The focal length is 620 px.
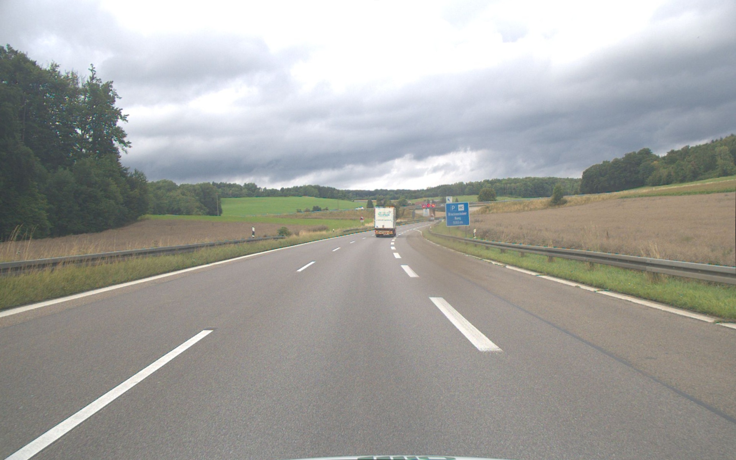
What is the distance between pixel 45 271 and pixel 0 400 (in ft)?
27.7

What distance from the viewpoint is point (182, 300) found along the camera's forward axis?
12744 mm

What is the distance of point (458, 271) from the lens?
2144 cm

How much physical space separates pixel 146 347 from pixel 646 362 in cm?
612

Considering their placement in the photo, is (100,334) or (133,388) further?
(100,334)

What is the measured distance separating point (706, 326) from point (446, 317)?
4086 millimetres

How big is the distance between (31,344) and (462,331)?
5.89 m

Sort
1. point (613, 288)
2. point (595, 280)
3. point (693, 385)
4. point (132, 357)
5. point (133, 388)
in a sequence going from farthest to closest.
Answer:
point (595, 280) > point (613, 288) > point (132, 357) > point (693, 385) > point (133, 388)

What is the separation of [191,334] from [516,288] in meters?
9.38

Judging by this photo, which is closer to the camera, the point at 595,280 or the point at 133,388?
the point at 133,388

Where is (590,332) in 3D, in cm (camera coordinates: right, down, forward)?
(322, 151, 921)

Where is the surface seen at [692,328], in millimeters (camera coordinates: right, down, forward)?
(4918, 1498, 9550)

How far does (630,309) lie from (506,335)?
386cm

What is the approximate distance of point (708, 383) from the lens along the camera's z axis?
6253 millimetres

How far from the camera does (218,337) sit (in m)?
8.52

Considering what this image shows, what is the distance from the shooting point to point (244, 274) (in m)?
19.4

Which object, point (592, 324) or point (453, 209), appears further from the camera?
point (453, 209)

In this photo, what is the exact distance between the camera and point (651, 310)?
1150 centimetres

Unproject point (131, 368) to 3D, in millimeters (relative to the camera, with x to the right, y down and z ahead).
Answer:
(-2588, 1444, 6603)

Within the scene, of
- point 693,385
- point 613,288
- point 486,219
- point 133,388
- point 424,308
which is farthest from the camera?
point 486,219

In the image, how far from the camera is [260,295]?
540 inches

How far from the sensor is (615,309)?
11750 mm

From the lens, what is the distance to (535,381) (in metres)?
6.29
